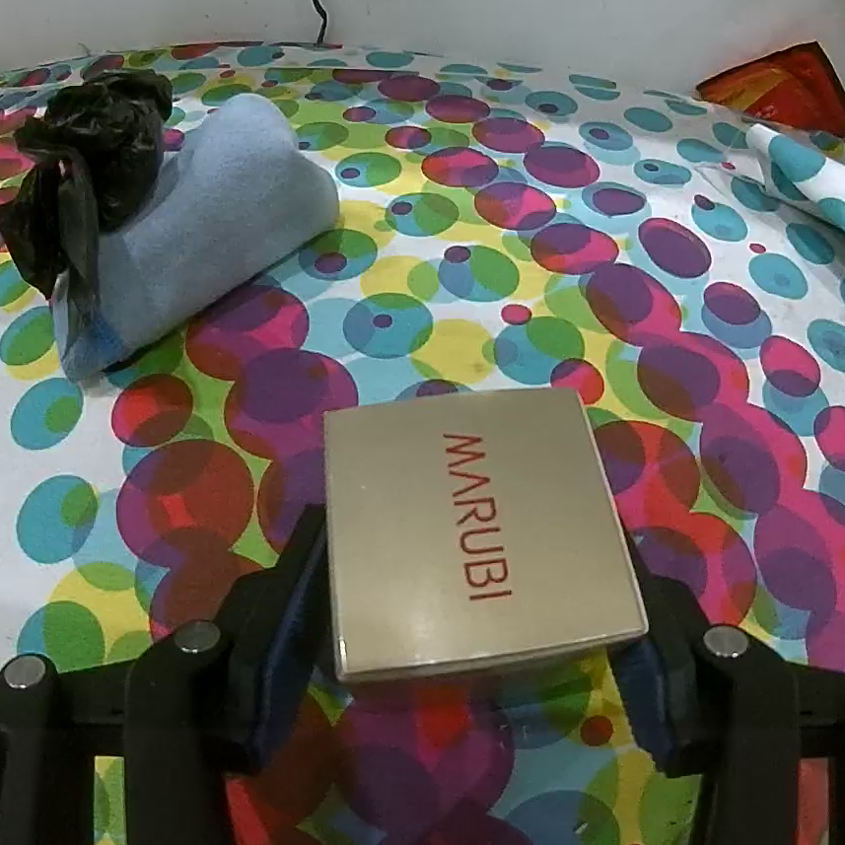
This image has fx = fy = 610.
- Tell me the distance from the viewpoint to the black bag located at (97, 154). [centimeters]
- 12.5 centimeters
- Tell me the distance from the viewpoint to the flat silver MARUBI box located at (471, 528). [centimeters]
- 8.5 centimeters
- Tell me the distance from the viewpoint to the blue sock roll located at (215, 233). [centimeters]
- 15.1 centimeters
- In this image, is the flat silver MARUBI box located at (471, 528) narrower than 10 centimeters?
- yes
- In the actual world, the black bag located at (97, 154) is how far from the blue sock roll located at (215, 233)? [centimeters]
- 4.0 centimeters
